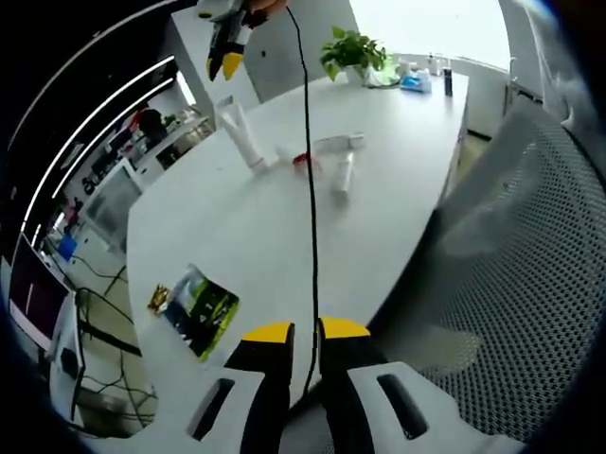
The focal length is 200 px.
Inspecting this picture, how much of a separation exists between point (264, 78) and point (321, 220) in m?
3.735

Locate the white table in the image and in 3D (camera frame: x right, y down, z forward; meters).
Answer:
(245, 236), at (-0.106, 0.018, 0.340)

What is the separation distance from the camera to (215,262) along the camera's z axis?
12.69 inches

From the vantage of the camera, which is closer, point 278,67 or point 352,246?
point 352,246

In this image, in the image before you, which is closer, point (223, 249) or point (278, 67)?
point (223, 249)

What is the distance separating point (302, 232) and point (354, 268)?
0.102m

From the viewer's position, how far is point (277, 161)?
485 mm

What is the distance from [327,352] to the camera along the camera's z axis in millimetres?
76

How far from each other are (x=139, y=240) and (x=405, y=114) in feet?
3.073

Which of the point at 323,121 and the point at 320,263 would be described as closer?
the point at 320,263

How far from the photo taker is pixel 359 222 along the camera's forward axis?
291 mm

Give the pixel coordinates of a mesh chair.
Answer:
(530, 284)

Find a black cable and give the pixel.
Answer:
(313,218)

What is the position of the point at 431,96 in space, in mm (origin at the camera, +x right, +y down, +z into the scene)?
(523, -544, 589)

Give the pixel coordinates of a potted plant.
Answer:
[348, 49]

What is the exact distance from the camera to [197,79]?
6.250 feet

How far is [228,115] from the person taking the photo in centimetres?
34.8

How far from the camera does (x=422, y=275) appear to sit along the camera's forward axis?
21.4 cm

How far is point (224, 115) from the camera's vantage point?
0.343m

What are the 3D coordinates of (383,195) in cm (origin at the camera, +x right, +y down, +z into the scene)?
(12.7, -5.1, 31.1)

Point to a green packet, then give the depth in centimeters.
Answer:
[201,307], 26.5 centimeters

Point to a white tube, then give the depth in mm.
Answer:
(240, 130), 377 mm

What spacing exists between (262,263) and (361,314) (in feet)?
0.524
